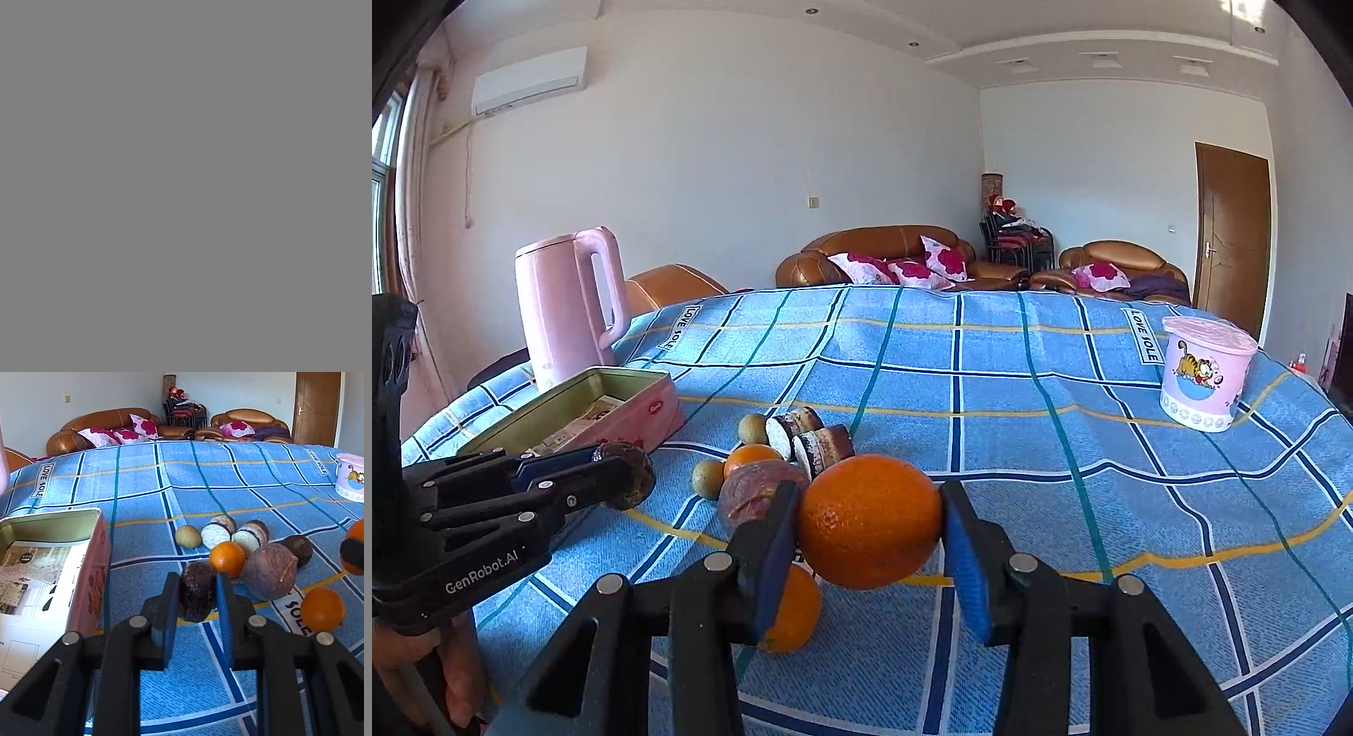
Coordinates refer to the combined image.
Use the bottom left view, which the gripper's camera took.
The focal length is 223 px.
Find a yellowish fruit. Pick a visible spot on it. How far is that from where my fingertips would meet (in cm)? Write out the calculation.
Where the fingertips would meet: pixel (197, 580), depth ~ 13.1 cm
Yellowish fruit: pixel (188, 536), depth ~ 23.6 cm
Forward = object depth - fingertip depth = 23.6 - 13.1 = 10.5 cm
Right of the fingertips ~ -1.0 cm
Down from the fingertips ~ -2.0 cm
Straight-line distance = sqrt(forward**2 + right**2 + down**2) = sqrt(10.5**2 + (-1.0)**2 + (-2.0)**2) = 10.7 cm
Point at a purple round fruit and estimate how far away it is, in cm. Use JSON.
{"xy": [270, 571], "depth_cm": 16.0}
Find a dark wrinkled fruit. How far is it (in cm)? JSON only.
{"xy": [196, 590], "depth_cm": 11.2}
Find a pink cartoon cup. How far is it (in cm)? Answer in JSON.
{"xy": [355, 482], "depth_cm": 36.4}
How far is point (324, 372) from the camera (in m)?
2.987
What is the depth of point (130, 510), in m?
0.317
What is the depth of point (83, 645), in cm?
6.4
